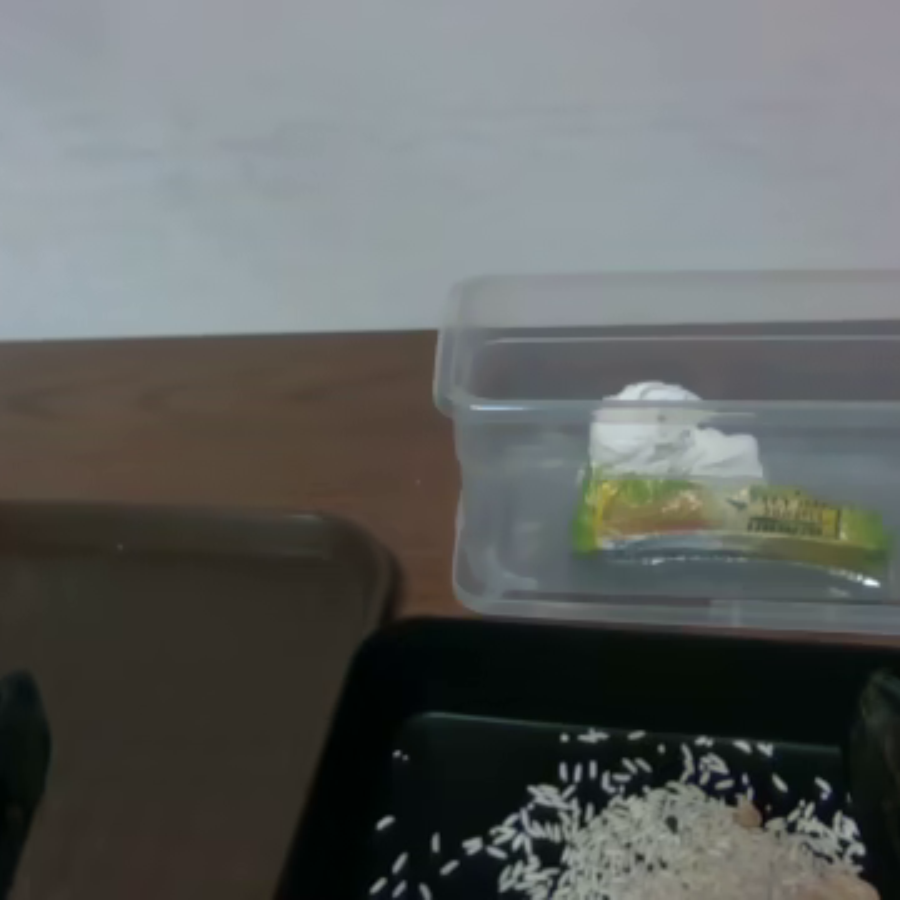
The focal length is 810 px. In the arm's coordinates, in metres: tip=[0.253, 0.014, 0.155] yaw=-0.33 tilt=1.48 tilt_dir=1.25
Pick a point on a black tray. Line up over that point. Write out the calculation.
Black tray: pixel (468, 691)
Where the gripper would land: below the picture
Gap right in the picture ≈ -0.003 m
Gap up in the picture ≈ 0.150 m
Picture right, in the arm's axes = (cos(yaw), sin(yaw)) = (cos(-0.33), sin(-0.33)) = (0.946, -0.324)
Picture up, in the arm's axes = (-sin(yaw), cos(yaw)) = (0.324, 0.946)
Move = gap right × picture right + gap up × picture up = -0.003 × (0.946, -0.324) + 0.150 × (0.324, 0.946) = (0.046, 0.143) m
Target = tip + move = (0.253, 0.014) + (0.046, 0.143) = (0.299, 0.157) m
Distance to move = √(0.046² + 0.143²) = 0.150 m
Lined up before moving (within 0.02 m)? 0.150 ≥ 0.02, so no
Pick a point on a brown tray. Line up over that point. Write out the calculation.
Brown tray: pixel (183, 616)
Where the gripper would land: below the picture
Gap right in the picture ≈ -0.128 m
Gap up in the picture ≈ 0.209 m
Picture right, in the arm's axes = (cos(yaw), sin(yaw)) = (cos(-0.33), sin(-0.33)) = (0.946, -0.324)
Picture up, in the arm's axes = (-sin(yaw), cos(yaw)) = (0.324, 0.946)
Move = gap right × picture right + gap up × picture up = -0.128 × (0.946, -0.324) + 0.209 × (0.324, 0.946) = (-0.053, 0.239) m
Target = tip + move = (0.253, 0.014) + (-0.053, 0.239) = (0.200, 0.253) m
Distance to move = √((-0.053)² + 0.239²) = 0.245 m
Lined up before moving (within 0.02 m)? 0.245 ≥ 0.02, so no
